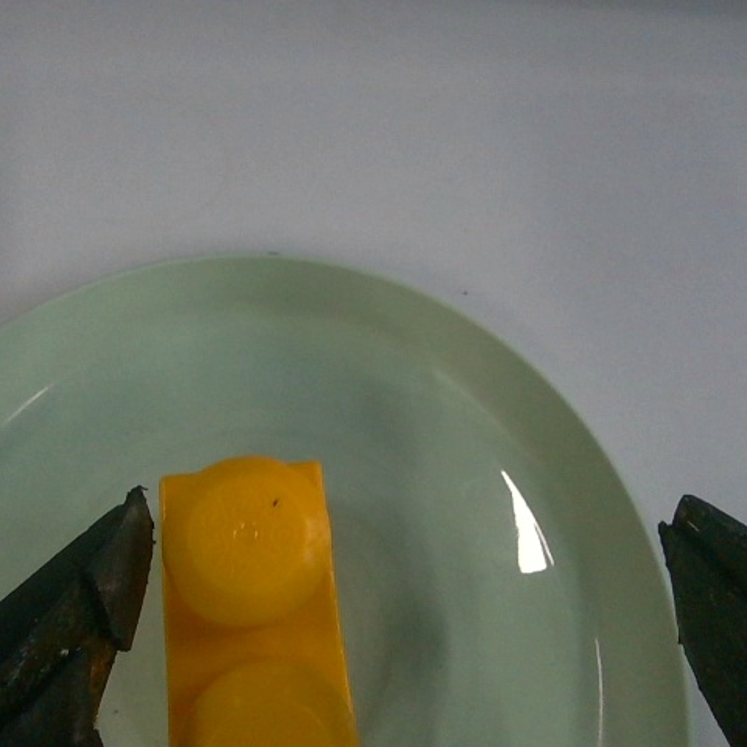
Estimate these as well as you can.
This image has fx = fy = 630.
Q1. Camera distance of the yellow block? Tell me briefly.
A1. From the viewpoint of this photo, the yellow block is 3.6 in away.

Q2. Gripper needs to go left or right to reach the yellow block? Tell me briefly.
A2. Relative to the end effector, the yellow block falls on the left.

